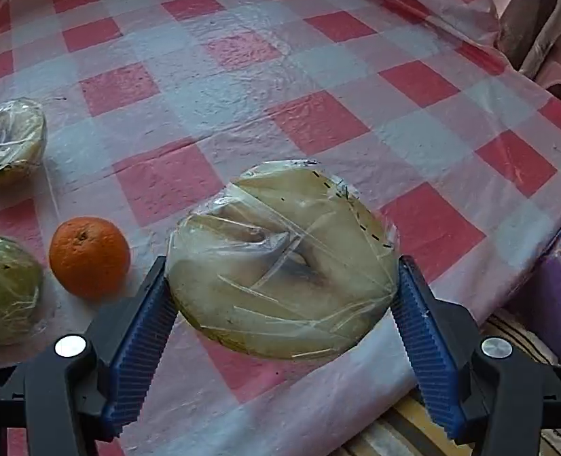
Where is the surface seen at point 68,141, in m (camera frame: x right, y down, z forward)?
(-0.149, -0.055, 0.261)

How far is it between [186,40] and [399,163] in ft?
0.73

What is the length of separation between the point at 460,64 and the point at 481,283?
0.24 meters

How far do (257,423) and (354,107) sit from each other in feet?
0.75

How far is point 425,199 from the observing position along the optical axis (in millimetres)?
251

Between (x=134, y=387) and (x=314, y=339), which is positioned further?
(x=314, y=339)

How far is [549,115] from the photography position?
32.0 centimetres

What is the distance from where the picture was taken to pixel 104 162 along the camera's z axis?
0.25 m

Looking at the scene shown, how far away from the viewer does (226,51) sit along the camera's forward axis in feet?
1.11

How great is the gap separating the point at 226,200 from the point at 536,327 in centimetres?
23.5

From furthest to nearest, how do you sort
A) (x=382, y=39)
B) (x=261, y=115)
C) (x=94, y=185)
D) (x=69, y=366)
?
(x=382, y=39), (x=261, y=115), (x=94, y=185), (x=69, y=366)

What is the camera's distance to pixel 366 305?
110 mm

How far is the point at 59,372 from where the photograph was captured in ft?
0.23

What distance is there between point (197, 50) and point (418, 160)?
0.687 ft

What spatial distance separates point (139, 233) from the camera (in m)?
0.22

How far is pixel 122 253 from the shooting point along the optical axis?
0.19m

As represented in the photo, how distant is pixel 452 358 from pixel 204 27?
0.38 m

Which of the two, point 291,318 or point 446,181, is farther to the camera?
point 446,181

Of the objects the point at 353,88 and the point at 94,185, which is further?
the point at 353,88

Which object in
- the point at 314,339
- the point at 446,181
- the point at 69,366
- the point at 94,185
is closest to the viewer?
the point at 69,366

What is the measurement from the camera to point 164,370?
0.18m

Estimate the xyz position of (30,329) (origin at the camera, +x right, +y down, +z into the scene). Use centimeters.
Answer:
(-12.4, 5.6, 17.9)

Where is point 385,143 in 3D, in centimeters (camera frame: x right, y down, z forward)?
(7.3, -5.7, 27.9)
